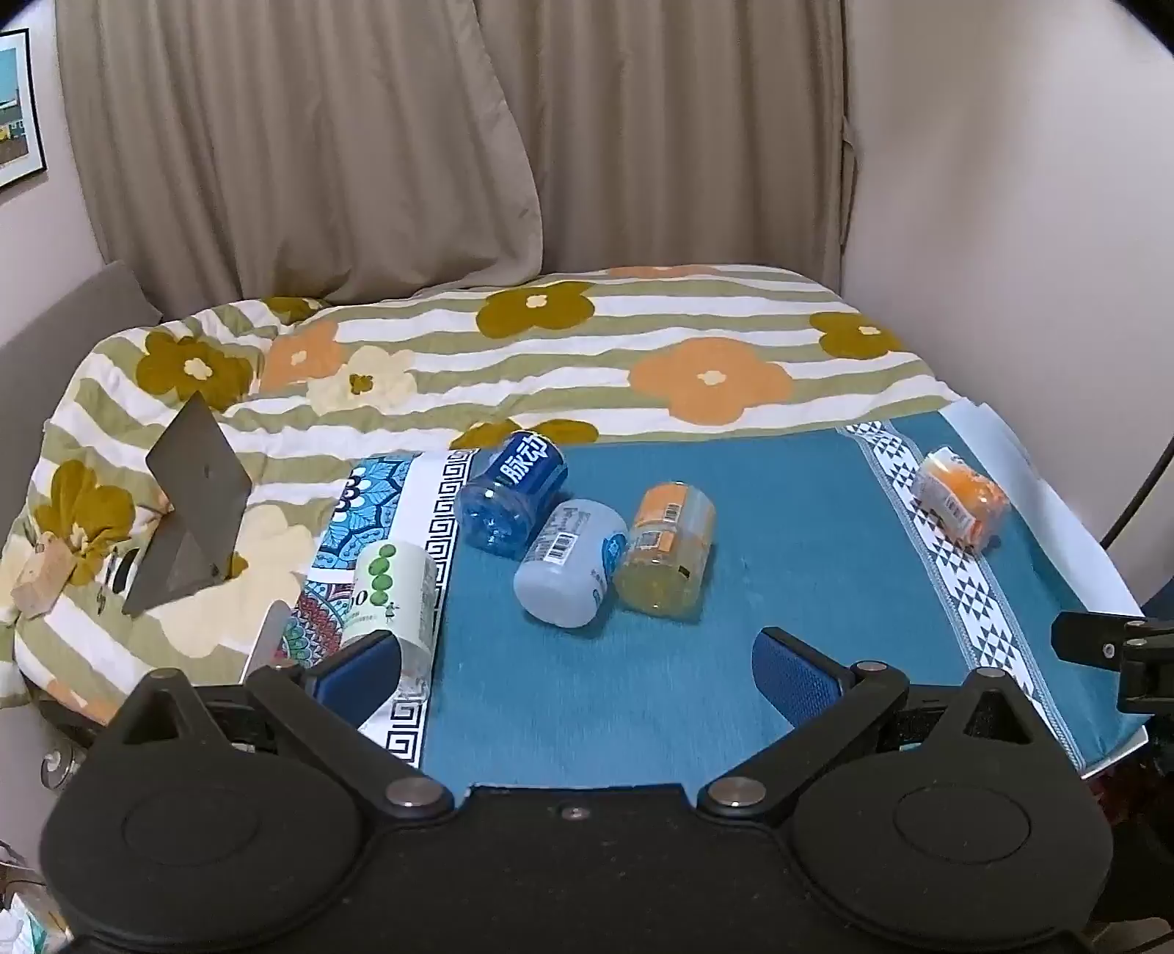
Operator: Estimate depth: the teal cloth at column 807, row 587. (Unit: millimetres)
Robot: 393 millimetres
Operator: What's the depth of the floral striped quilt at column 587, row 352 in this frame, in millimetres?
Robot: 1040 millimetres
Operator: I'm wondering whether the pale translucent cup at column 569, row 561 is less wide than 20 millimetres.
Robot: No
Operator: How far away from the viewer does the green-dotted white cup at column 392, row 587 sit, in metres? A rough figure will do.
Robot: 0.35 metres
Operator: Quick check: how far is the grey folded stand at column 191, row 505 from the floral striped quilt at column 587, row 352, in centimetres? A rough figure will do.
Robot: 76 centimetres
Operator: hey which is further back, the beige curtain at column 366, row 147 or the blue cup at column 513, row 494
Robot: The beige curtain
